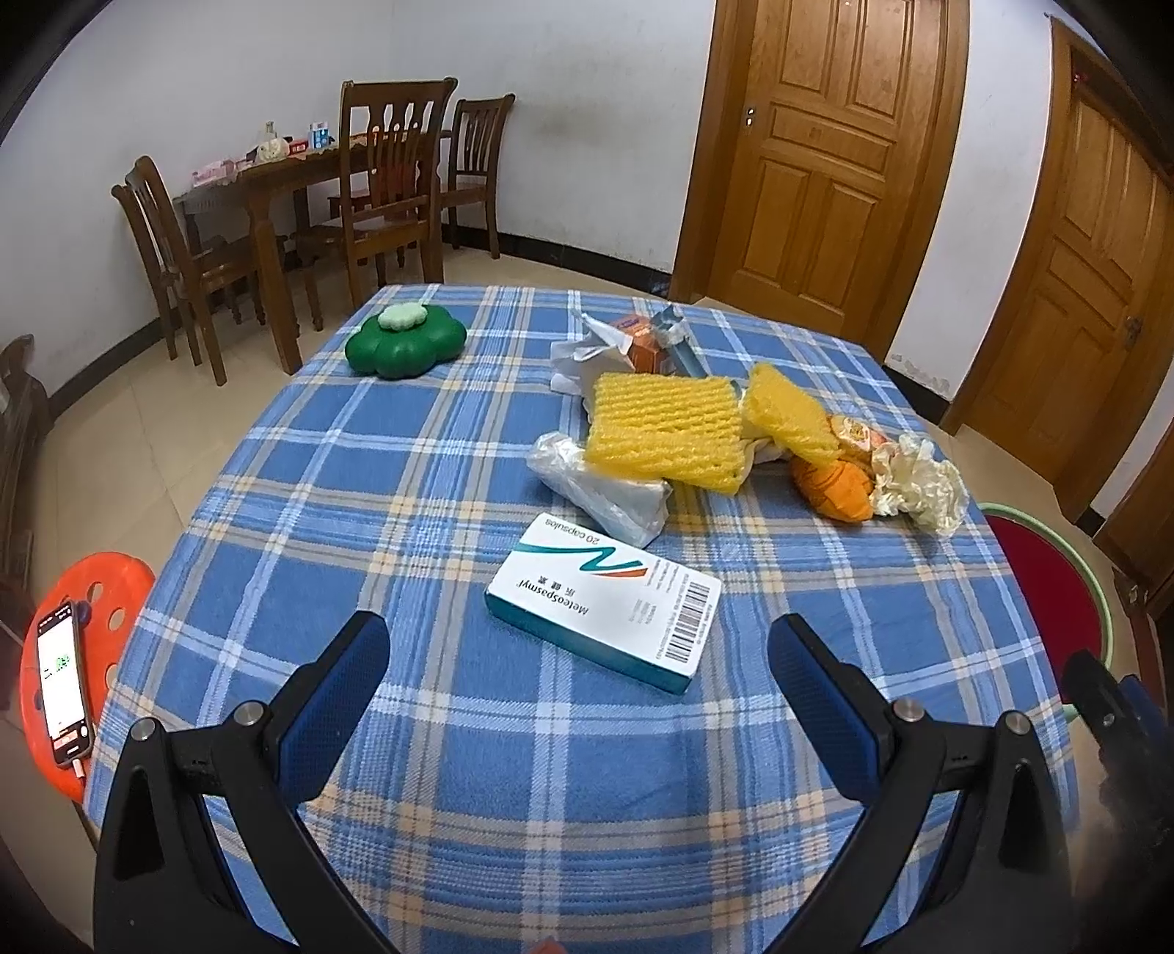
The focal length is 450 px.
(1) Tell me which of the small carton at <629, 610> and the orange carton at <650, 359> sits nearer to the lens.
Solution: the small carton
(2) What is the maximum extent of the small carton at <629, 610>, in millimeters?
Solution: 87 mm
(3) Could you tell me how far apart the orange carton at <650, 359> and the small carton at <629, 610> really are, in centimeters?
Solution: 16.8 cm
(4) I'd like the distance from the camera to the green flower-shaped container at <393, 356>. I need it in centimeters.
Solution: 29.3 cm
